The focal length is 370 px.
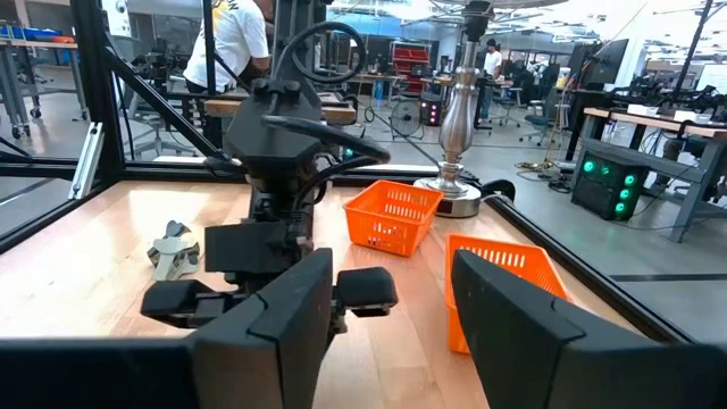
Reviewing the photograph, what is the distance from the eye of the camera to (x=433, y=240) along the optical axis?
1.812 feet

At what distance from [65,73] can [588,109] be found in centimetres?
590.7

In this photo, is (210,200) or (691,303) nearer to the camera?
(210,200)

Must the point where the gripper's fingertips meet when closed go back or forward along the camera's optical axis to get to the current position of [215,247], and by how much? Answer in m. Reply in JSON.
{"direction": "forward", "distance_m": 0.131}

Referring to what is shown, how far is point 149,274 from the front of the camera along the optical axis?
418 mm

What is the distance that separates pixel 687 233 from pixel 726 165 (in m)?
0.573

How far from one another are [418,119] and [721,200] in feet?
9.050

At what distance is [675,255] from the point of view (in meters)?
2.406

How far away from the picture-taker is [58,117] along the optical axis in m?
3.939

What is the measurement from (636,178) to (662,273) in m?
0.926

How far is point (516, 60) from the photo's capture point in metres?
4.232

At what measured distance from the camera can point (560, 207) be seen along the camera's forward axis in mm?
3117

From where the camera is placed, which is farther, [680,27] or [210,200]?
[680,27]

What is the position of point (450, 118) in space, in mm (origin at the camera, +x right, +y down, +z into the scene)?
(152, -146, 630)

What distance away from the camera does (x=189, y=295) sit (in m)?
0.270

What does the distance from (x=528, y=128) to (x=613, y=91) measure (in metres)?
1.263

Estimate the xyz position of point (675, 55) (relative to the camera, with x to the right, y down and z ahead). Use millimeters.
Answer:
(2798, -1328, 3266)

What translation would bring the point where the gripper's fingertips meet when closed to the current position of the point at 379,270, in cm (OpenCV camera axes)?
(0.3, 3.0, 16.1)

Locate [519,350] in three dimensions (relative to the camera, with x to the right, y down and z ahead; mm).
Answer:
(30, 28, 69)

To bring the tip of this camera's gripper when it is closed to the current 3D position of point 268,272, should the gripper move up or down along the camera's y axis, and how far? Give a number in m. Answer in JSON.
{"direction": "down", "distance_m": 0.025}

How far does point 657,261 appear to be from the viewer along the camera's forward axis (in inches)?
90.68

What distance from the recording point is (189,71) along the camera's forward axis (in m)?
2.059

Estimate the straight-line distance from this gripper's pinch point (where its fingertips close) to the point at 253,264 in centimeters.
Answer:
15.0

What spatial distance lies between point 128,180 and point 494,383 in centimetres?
79.6

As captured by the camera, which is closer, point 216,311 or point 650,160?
point 216,311

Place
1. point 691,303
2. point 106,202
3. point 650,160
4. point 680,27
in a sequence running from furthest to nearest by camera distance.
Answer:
point 680,27, point 650,160, point 691,303, point 106,202

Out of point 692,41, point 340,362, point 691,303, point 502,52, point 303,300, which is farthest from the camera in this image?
point 502,52
